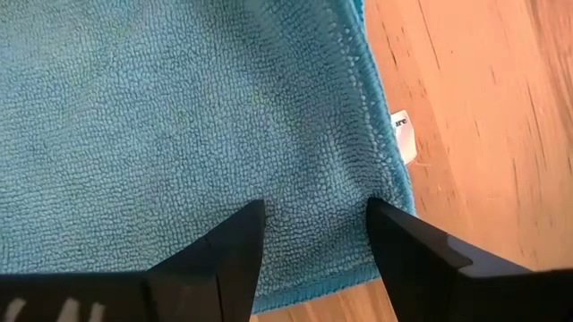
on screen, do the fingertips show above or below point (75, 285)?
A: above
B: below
A
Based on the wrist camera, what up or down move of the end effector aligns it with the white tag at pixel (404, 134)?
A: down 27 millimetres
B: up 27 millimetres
B
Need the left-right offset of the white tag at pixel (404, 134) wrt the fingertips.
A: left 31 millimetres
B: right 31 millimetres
B
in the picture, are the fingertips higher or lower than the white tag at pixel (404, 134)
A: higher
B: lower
B
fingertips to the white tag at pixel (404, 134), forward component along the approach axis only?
9 millimetres.
